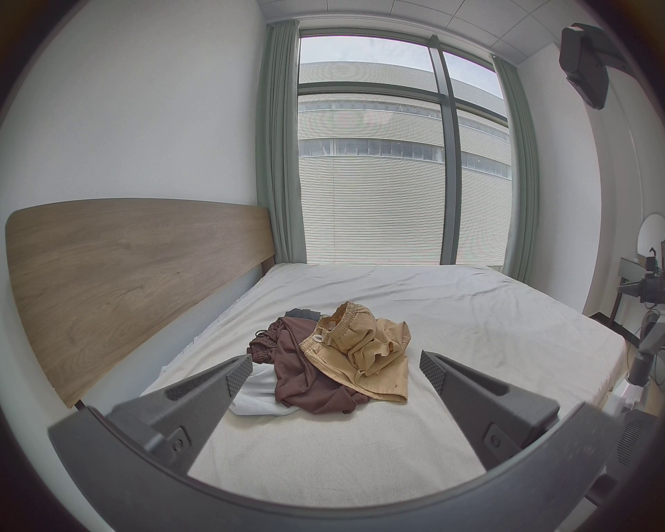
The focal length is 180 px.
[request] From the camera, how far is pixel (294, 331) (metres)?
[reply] 0.486 metres.
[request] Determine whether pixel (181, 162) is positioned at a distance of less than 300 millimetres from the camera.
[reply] No.
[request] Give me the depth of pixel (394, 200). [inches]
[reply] 59.3 inches.
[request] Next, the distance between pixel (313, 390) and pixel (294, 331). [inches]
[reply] 7.0 inches.
